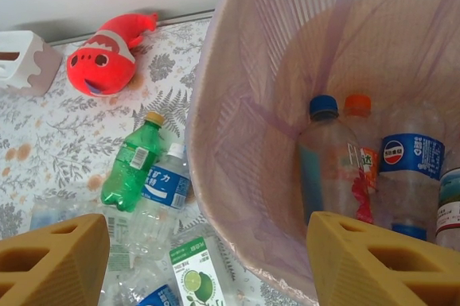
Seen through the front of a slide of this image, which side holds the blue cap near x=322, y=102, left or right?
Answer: right
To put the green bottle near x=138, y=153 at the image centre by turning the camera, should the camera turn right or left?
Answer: left
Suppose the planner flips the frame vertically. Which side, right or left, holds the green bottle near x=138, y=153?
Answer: left
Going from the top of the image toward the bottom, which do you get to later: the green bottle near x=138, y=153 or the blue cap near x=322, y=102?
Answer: the green bottle
